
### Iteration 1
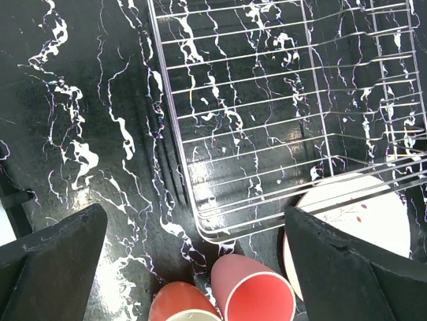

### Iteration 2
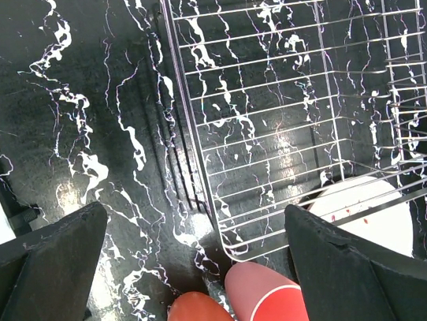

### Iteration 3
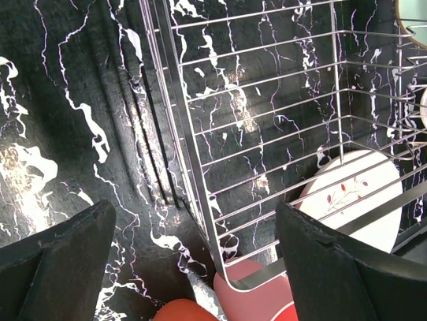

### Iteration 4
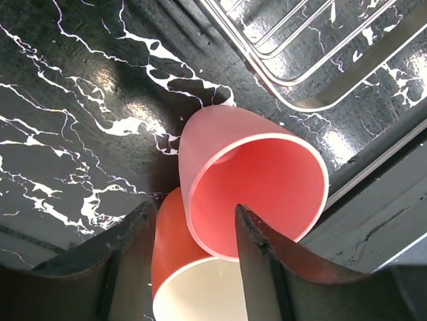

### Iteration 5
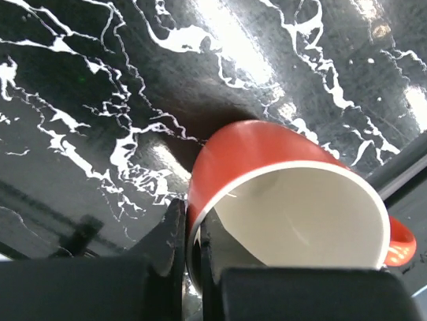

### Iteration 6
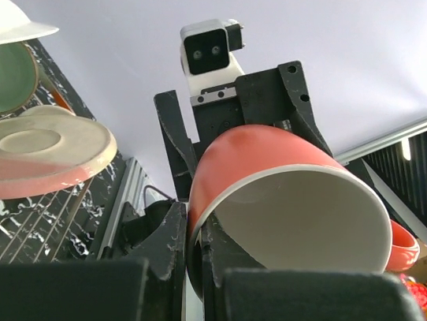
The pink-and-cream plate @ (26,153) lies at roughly 33.9 cm from the camera.
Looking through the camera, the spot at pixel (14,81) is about 42.1 cm away.
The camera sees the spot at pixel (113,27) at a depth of 77.0 cm.
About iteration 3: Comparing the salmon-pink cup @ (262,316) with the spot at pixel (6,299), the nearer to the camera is the spot at pixel (6,299).
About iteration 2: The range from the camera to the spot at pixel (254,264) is 38.7 cm.
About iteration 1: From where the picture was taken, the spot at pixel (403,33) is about 47.8 cm away.
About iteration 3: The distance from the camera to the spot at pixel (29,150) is 23.7 cm.
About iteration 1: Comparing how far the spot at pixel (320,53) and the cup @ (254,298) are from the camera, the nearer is the cup @ (254,298).
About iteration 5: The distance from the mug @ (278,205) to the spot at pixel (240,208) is 2.5 cm.
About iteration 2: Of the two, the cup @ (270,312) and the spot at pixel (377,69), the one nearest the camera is the cup @ (270,312).
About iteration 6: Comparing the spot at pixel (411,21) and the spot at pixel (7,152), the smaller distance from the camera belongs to the spot at pixel (7,152).
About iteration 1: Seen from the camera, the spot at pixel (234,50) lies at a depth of 41.2 cm.
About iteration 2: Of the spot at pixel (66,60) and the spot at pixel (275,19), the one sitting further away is the spot at pixel (275,19).
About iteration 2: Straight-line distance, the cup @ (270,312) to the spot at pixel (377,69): 37.2 cm.
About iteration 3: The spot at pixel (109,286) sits 28.8 cm from the camera.
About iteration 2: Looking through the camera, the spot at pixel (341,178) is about 42.0 cm away.
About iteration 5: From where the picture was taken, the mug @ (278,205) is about 18.8 cm away.
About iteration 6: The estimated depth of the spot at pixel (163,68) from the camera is 83.6 cm.
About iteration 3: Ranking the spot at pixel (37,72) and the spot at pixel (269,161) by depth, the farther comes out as the spot at pixel (269,161).
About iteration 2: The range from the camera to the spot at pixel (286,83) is 41.7 cm.
